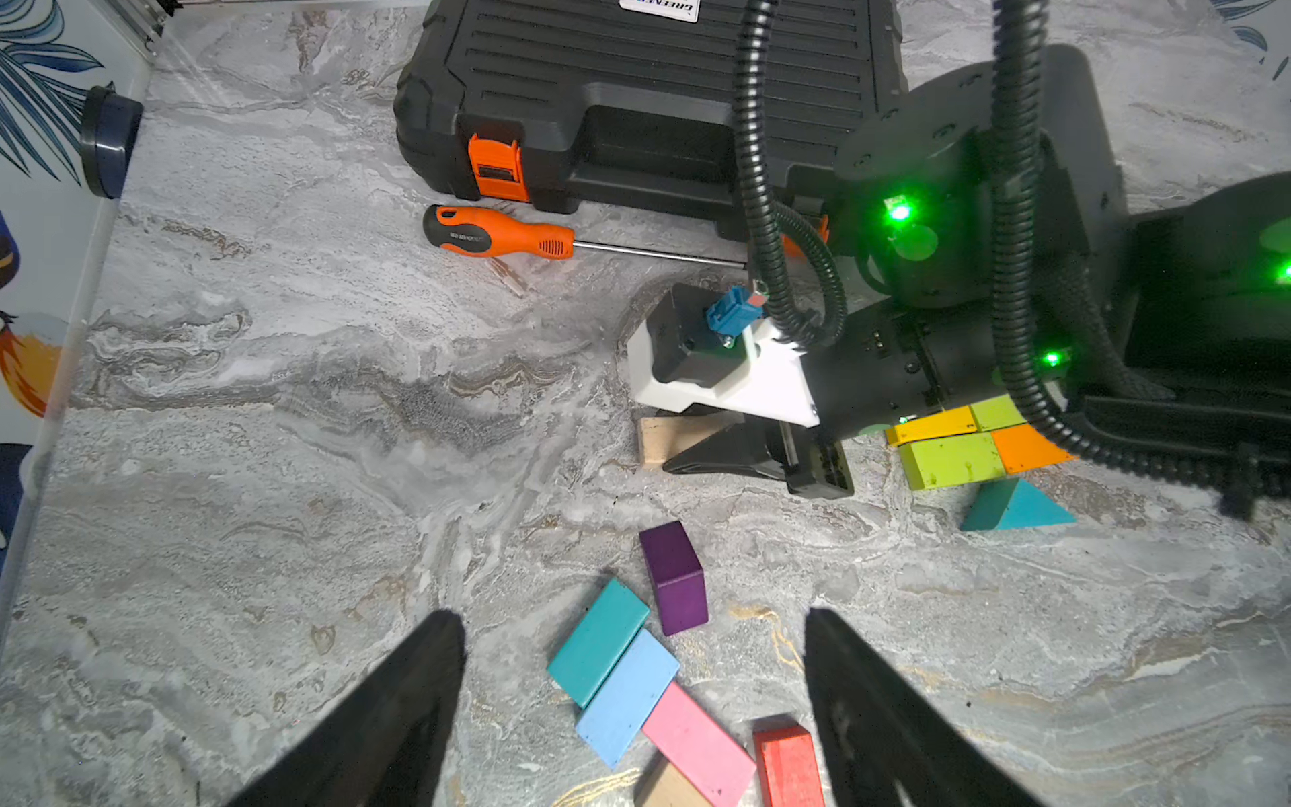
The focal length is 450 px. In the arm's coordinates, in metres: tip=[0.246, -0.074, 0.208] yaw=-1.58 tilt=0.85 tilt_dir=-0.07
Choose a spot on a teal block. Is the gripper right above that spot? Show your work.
Teal block: at (600, 640)
Where the gripper would land: (613, 596)
Gap right in the picture ≈ -0.007 m
Gap up in the picture ≈ -0.022 m
Picture right, in the arm's axes = (cos(yaw), sin(yaw)) = (cos(-1.58), sin(-1.58)) = (-0.009, -1.000)
Picture up, in the arm's axes = (-sin(yaw), cos(yaw)) = (1.000, -0.009)
Move = gap right × picture right + gap up × picture up = -0.007 × (-0.009, -1.000) + (-0.022) × (1.000, -0.009) = (-0.022, 0.007) m
Target = tip + move = (0.246, -0.074) + (-0.022, 0.007) = (0.224, -0.067) m
Distance to move = √((-0.022)² + 0.007²) = 0.023 m
Lined up (within 0.02 m)? 0.023 ≥ 0.02, so no
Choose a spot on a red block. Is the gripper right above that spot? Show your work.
Red block: at (788, 764)
Where the gripper would land: (613, 596)
Gap right in the picture ≈ 0.098 m
Gap up in the picture ≈ -0.080 m
Picture right, in the arm's axes = (cos(yaw), sin(yaw)) = (cos(-1.58), sin(-1.58)) = (-0.009, -1.000)
Picture up, in the arm's axes = (-sin(yaw), cos(yaw)) = (1.000, -0.009)
Move = gap right × picture right + gap up × picture up = 0.098 × (-0.009, -1.000) + (-0.080) × (1.000, -0.009) = (-0.081, -0.097) m
Target = tip + move = (0.246, -0.074) + (-0.081, -0.097) = (0.165, -0.171) m
Distance to move = √((-0.081)² + (-0.097)²) = 0.126 m
Lined up (within 0.02 m)? 0.126 ≥ 0.02, so no
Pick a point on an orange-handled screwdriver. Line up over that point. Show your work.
Orange-handled screwdriver: at (499, 233)
Where the gripper would land: (613, 596)
Gap right in the picture ≈ -0.087 m
Gap up in the picture ≈ 0.227 m
Picture right, in the arm's axes = (cos(yaw), sin(yaw)) = (cos(-1.58), sin(-1.58)) = (-0.009, -1.000)
Picture up, in the arm's axes = (-sin(yaw), cos(yaw)) = (1.000, -0.009)
Move = gap right × picture right + gap up × picture up = -0.087 × (-0.009, -1.000) + 0.227 × (1.000, -0.009) = (0.228, 0.085) m
Target = tip + move = (0.246, -0.074) + (0.228, 0.085) = (0.474, 0.011) m
Distance to move = √(0.228² + 0.085²) = 0.243 m
Already lined up (within 0.02 m)? 0.243 ≥ 0.02, so no
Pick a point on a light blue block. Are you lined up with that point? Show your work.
Light blue block: at (627, 694)
Where the gripper would land: (613, 596)
Gap right in the picture ≈ 0.008 m
Gap up in the picture ≈ -0.048 m
Picture right, in the arm's axes = (cos(yaw), sin(yaw)) = (cos(-1.58), sin(-1.58)) = (-0.009, -1.000)
Picture up, in the arm's axes = (-sin(yaw), cos(yaw)) = (1.000, -0.009)
Move = gap right × picture right + gap up × picture up = 0.008 × (-0.009, -1.000) + (-0.048) × (1.000, -0.009) = (-0.048, -0.008) m
Target = tip + move = (0.246, -0.074) + (-0.048, -0.008) = (0.198, -0.082) m
Distance to move = √((-0.048)² + (-0.008)²) = 0.049 m
Lined up (within 0.02 m)? 0.049 ≥ 0.02, so no
